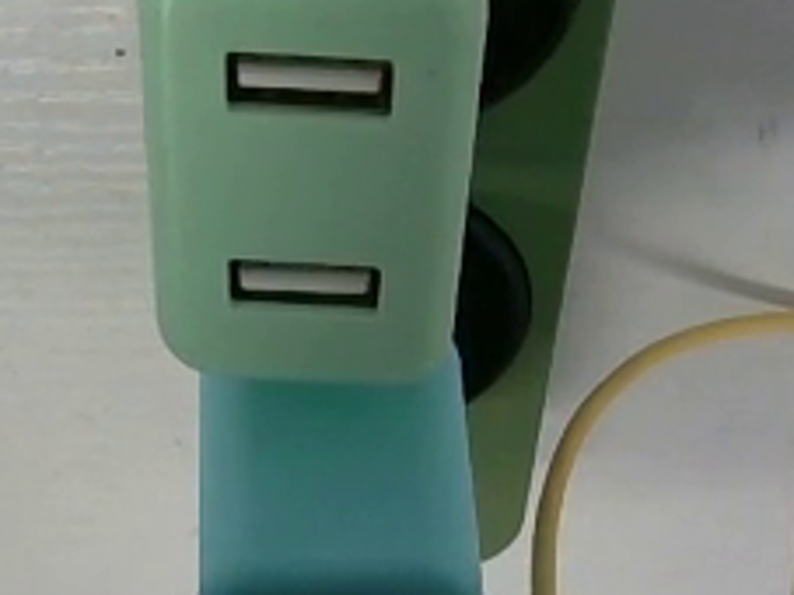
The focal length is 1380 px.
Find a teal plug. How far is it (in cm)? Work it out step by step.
Position in the image: (341, 586)
Edge pixels: (200, 590), (476, 578)
Size in the image = sqrt((476 - 200)^2 + (590 - 578)^2) = 276 px
True size ≈ 2.6 cm
Depth = focal length * true size / size in the image = 1380 * 2.6 / 276 = 13.0 cm
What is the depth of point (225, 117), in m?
0.10
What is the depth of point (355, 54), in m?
0.10
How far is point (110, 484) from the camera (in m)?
0.24
